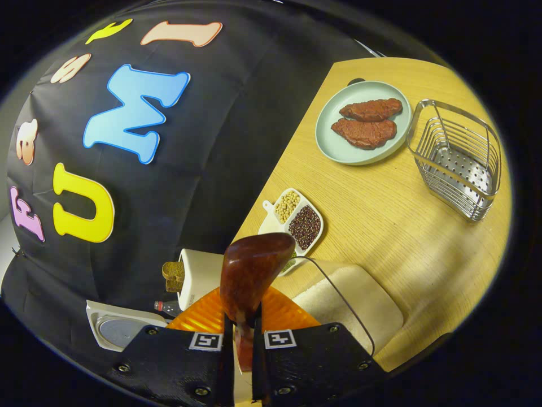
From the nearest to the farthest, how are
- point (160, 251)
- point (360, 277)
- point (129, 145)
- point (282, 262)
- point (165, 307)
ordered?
point (282, 262)
point (360, 277)
point (165, 307)
point (129, 145)
point (160, 251)

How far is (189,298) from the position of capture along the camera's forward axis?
287 millimetres

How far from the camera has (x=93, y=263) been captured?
0.458 metres

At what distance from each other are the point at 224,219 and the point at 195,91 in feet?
1.555

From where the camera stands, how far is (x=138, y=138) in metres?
0.405

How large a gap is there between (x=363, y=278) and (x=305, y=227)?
15.7 cm

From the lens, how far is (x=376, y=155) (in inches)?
8.23

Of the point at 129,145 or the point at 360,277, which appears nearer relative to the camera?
the point at 360,277

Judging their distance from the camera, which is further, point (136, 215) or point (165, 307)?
point (136, 215)

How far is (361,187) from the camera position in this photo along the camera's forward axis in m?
0.254

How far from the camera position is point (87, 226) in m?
0.403

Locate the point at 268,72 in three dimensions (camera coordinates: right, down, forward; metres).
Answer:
(0.015, -0.440, 0.410)

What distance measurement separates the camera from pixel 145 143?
1.377ft

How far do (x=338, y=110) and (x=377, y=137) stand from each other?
0.134 meters

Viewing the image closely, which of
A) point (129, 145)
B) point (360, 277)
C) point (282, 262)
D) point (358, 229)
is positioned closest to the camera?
point (282, 262)

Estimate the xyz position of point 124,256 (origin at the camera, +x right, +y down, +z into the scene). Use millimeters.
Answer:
(-569, 244, 519)

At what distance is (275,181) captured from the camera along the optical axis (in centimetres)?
47.5

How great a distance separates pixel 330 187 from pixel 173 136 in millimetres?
444

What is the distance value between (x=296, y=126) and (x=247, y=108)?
161 millimetres

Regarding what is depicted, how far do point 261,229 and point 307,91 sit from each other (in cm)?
48.7

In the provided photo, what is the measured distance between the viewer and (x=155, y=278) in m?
0.599

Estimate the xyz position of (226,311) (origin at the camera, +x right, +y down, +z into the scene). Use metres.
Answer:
(-0.023, 0.072, 0.088)

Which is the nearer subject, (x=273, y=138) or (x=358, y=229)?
(x=358, y=229)
